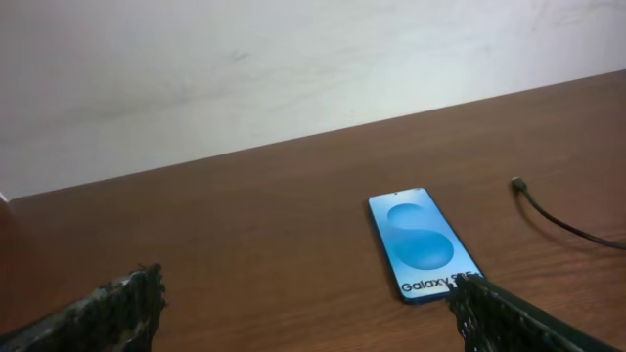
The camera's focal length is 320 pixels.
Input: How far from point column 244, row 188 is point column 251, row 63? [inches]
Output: 8.8
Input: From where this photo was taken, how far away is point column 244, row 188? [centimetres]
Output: 50.2
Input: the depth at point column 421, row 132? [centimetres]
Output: 55.7
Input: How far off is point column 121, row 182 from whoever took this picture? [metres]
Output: 0.605
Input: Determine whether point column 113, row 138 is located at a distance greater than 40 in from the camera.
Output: No.
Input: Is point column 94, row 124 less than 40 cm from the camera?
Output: No.
